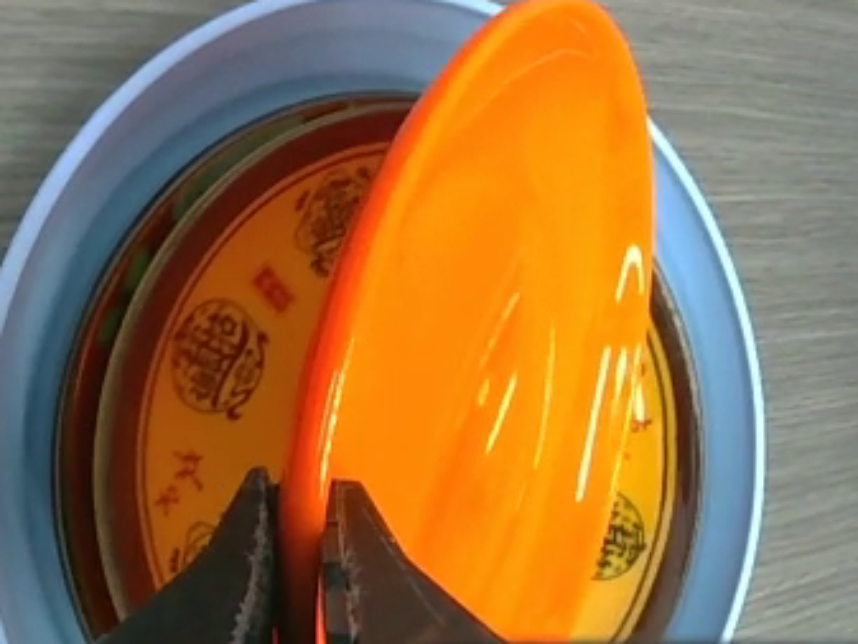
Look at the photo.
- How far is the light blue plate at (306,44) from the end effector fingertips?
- Around 4.0 in to the light blue plate.
